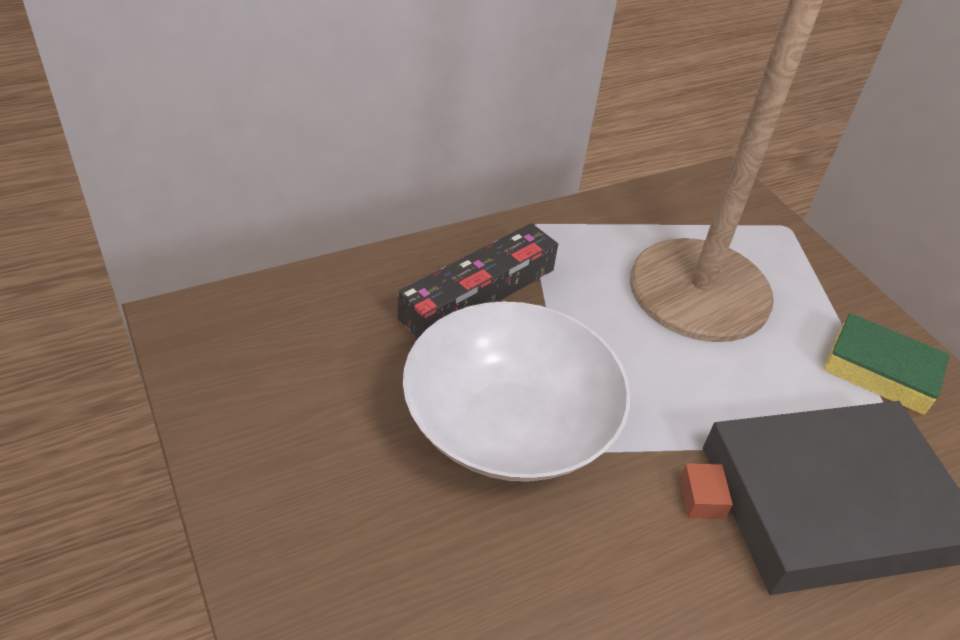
Pixel (170, 145) or the block @ (705, 491): which one is nearer the camera?
block @ (705, 491)
Measure the block @ (705, 491) to the bowl @ (516, 390), straight line. Report lengths in cm.
18.3
Roughly how far is pixel (428, 395) from pixel (170, 145) in the actual scene? Report lengths in cm.
54.9
I'm trying to tell which is farther from the camera, pixel (905, 353) or pixel (755, 465).
pixel (905, 353)
farther from camera: the box @ (478, 278) than pixel (784, 466)? Return a boolean.
true
How far is the bowl @ (516, 390) from where the picture was taken? Report lengths in cm.
76.0
Where along the depth axis is pixel (570, 370), counting from the camera? Report lengths in cm.
76.2
